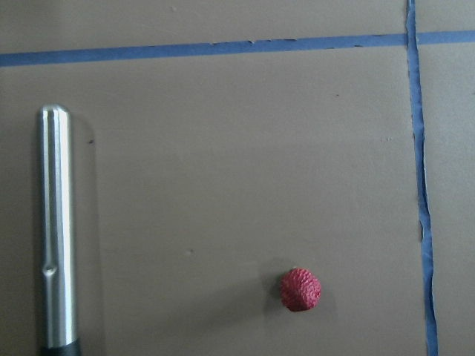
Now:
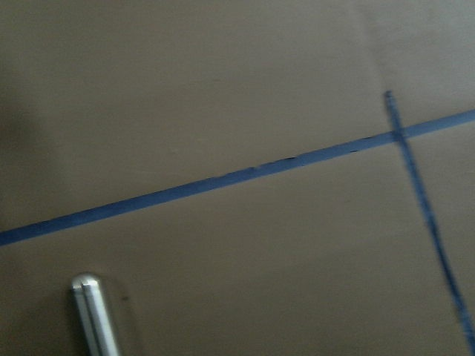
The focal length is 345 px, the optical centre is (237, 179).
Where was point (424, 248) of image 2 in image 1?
[408, 159]
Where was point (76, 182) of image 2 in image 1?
[68, 20]
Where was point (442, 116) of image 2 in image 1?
[460, 28]
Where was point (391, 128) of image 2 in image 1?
[405, 30]
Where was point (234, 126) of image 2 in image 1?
out of view
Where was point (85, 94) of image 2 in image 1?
out of view
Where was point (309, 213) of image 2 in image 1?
[298, 100]
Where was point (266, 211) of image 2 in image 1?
[253, 89]
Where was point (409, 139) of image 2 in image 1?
[420, 46]
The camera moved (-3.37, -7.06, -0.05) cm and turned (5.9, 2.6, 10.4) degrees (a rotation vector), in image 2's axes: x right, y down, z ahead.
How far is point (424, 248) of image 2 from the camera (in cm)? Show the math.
In image 1: (408, 159)
Lens distortion: small
Corrected for the turn = (408, 159) rotated by (-5.9, -2.6, -10.4) degrees = (385, 166)
Shift in y = 166 - 248 = -82 px
Pixels from centre = 166 - 179 = -13 px
Depth = (focal length * move down - pixels from centre * move ahead) / shift = (345 * (-7.06) - (-13) * (-0.05)) / (-82) = (-2435.7 - 0.65) / (-82) = -2436.35 / (-82) = 29.7 cm
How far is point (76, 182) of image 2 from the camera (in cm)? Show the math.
In image 1: (68, 20)
Lens distortion: small
Corrected for the turn = (68, 20) rotated by (-5.9, -2.6, -10.4) degrees = (32, 91)
Shift in y = 91 - 182 = -91 px
Pixels from centre = 91 - 179 = -88 px
Depth = (focal length * move down - pixels from centre * move ahead) / shift = (345 * (-7.06) - (-88) * (-0.05)) / (-91) = (-2435.7 - 4.4) / (-91) = -2440.1 / (-91) = 26.8 cm
